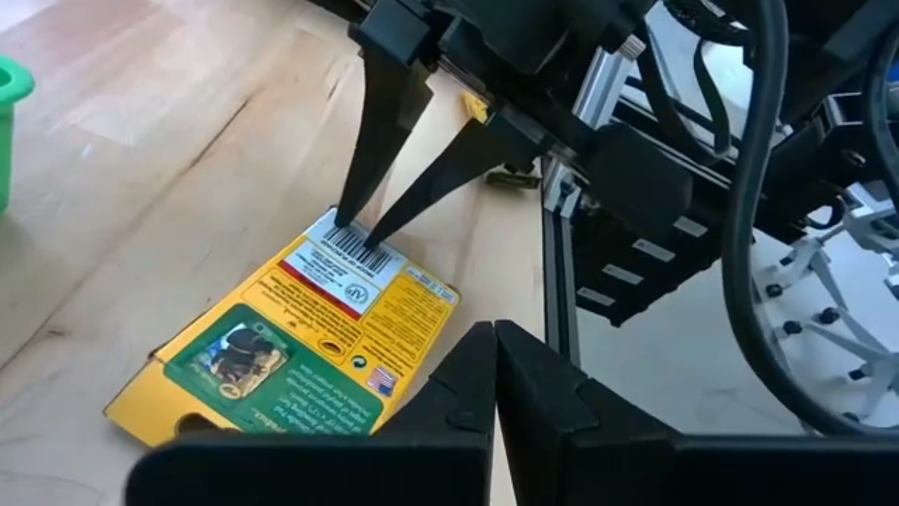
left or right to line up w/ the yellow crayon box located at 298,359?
That's left.

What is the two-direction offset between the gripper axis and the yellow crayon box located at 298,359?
The gripper should go 2.6 in left and 1.4 in down.

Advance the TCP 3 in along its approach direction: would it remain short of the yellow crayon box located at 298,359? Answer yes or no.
No.

